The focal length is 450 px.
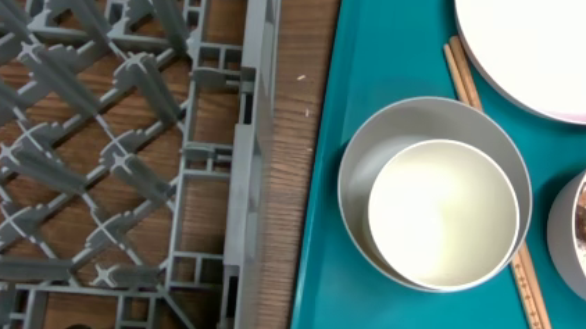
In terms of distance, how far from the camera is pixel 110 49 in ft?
1.044

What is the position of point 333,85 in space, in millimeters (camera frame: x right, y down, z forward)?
(29, -55, 320)

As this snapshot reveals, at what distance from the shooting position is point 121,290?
0.918 feet

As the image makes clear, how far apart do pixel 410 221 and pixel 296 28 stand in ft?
0.609

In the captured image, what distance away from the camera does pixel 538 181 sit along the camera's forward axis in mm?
320

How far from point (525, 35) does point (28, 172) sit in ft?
1.141

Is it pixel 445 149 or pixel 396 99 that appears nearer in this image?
pixel 445 149

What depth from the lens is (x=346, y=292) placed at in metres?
0.295

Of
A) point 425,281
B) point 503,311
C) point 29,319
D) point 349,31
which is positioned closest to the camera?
point 425,281

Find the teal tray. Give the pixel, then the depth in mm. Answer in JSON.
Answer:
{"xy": [329, 286], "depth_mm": 296}

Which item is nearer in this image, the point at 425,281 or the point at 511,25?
the point at 425,281

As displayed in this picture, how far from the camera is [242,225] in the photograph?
203mm

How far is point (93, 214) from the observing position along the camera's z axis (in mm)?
292

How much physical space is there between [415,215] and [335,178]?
0.097 metres

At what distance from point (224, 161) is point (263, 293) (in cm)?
9.1

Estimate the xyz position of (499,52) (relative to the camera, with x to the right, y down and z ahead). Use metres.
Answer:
(0.156, -0.085, 0.337)

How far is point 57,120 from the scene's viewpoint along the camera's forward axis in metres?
0.315

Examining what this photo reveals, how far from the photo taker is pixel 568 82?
33.7 centimetres
